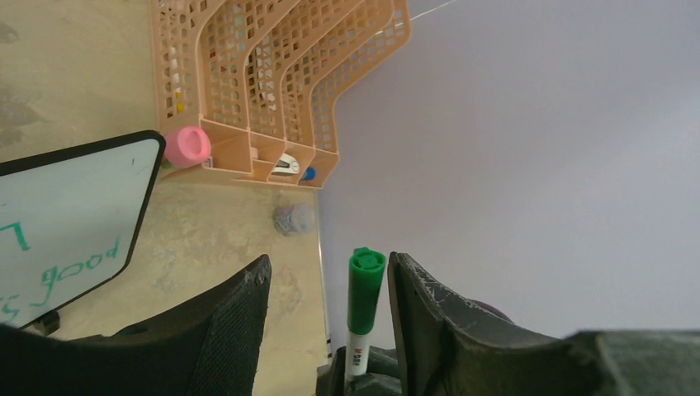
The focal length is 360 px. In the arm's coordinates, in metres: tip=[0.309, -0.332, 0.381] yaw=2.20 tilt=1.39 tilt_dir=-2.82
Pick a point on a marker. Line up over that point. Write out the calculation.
Marker: pixel (368, 260)
Going straight down, the gripper lands at: (31, 298)
Error right in the image ≈ -0.020 m, after correcting for the viewing angle (in raw pixels, the point is right of the landing spot)
Error up in the image ≈ -0.007 m, after correcting for the viewing angle (in raw pixels, the point is above the landing spot)
Image right, in the arm's axes = (cos(yaw), sin(yaw)) = (cos(2.20), sin(2.20)) = (-0.589, 0.808)
Image up, in the arm's axes = (-sin(yaw), cos(yaw)) = (-0.808, -0.589)
Move = error right · image right + error up · image up = -0.020 · (-0.589, 0.808) + (-0.007) · (-0.808, -0.589) = (0.017, -0.012) m
Target = tip + move = (0.309, -0.332) + (0.017, -0.012) = (0.326, -0.344) m
Distance to move = √(0.017² + (-0.012)²) = 0.021 m
Lined up before moving (within 0.02 m)? 0.021 ≥ 0.02, so no
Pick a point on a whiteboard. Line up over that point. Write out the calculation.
Whiteboard: pixel (76, 189)
Going straight down, the gripper lands at: (31, 298)
Error right in the image ≈ -0.029 m, after correcting for the viewing angle (in raw pixels, the point is right of the landing spot)
Error up in the image ≈ 0.064 m
Image right, in the arm's axes = (cos(yaw), sin(yaw)) = (cos(2.20), sin(2.20)) = (-0.589, 0.808)
Image up, in the arm's axes = (-sin(yaw), cos(yaw)) = (-0.808, -0.589)
Move = error right · image right + error up · image up = -0.029 · (-0.589, 0.808) + 0.064 · (-0.808, -0.589) = (-0.035, -0.061) m
Target = tip + move = (0.309, -0.332) + (-0.035, -0.061) = (0.274, -0.393) m
Distance to move = √((-0.035)² + (-0.061)²) = 0.070 m
Lined up before moving (within 0.02 m)? 0.070 ≥ 0.02, so no
